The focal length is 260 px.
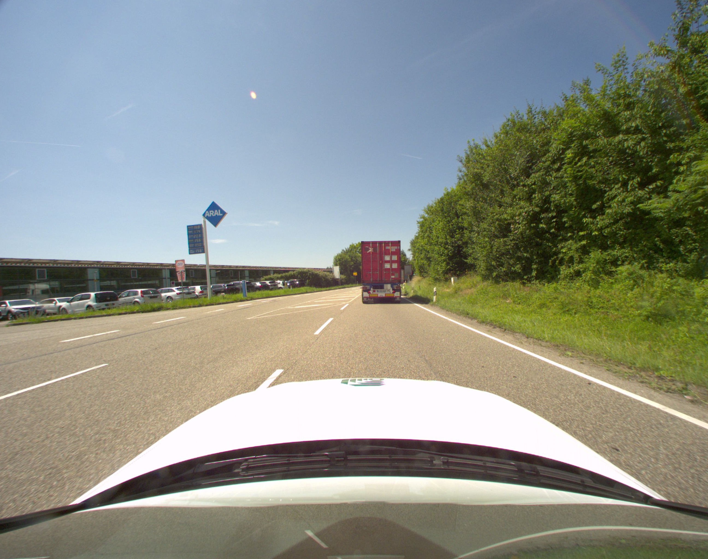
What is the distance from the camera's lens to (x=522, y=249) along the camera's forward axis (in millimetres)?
12589

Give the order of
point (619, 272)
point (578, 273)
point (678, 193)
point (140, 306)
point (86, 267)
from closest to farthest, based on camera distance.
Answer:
point (678, 193) → point (619, 272) → point (578, 273) → point (140, 306) → point (86, 267)

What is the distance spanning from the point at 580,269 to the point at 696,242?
8.97 feet

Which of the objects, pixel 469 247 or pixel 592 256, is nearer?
pixel 592 256

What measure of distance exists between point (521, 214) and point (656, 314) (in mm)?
6319

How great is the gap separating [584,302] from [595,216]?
3254mm

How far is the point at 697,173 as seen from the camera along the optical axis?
5.73 m

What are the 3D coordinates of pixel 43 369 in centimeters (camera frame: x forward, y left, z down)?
(498, 593, 169)

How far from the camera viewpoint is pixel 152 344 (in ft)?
22.1

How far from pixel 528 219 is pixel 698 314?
6601 mm

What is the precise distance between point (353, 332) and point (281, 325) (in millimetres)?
2924

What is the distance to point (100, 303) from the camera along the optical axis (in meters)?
17.4

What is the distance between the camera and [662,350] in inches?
182

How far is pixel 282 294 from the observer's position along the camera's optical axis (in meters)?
27.0

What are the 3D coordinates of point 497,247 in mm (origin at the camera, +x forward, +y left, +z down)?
(14099, -7377, -1611)

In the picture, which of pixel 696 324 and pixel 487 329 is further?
pixel 487 329

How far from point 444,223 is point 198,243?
20130mm

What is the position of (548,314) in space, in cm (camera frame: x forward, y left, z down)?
(914, -653, 123)

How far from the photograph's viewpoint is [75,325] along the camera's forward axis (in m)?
13.3

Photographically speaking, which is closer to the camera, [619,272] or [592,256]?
[619,272]

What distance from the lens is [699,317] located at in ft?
18.5

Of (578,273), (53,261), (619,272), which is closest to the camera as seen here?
(619,272)

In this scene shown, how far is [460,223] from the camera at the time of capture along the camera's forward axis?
20.0m
